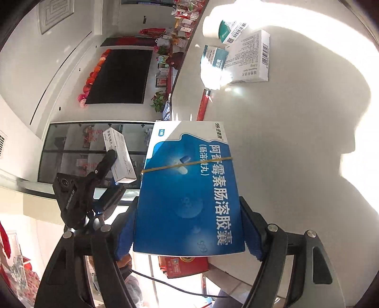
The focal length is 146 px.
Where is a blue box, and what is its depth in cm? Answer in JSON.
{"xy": [189, 194], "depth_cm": 10.6}
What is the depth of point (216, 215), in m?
0.097
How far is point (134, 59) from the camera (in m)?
2.480
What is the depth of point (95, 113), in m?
1.905
